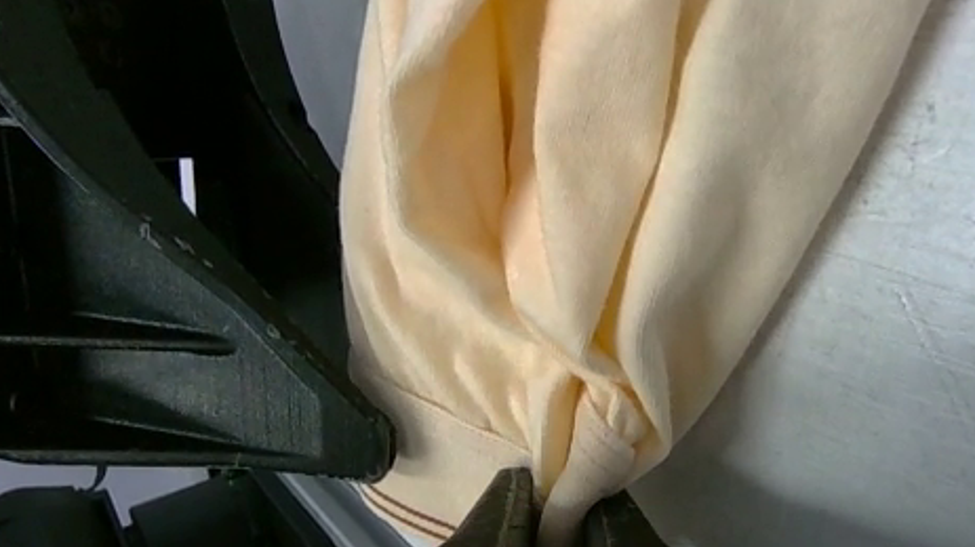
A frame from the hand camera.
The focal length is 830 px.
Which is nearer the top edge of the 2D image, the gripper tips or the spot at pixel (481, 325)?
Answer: The spot at pixel (481, 325)
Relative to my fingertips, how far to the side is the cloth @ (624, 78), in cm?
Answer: Right: 1.1 centimeters
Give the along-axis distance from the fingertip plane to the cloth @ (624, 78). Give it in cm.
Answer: 1.1 centimeters
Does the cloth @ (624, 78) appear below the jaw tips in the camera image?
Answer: No
